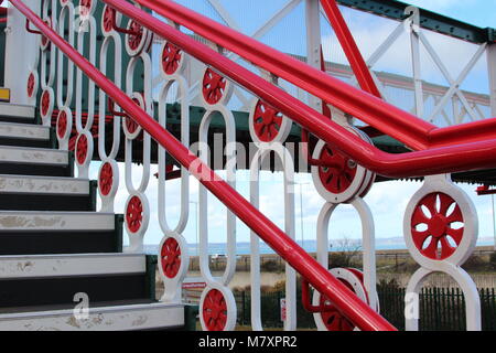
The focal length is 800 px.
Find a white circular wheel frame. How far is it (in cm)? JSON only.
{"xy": [467, 222], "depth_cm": 169.5}
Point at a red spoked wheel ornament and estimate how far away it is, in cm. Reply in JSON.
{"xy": [340, 173], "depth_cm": 207.6}
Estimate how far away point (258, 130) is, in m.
2.32
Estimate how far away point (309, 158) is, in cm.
209.4
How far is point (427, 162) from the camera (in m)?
1.72
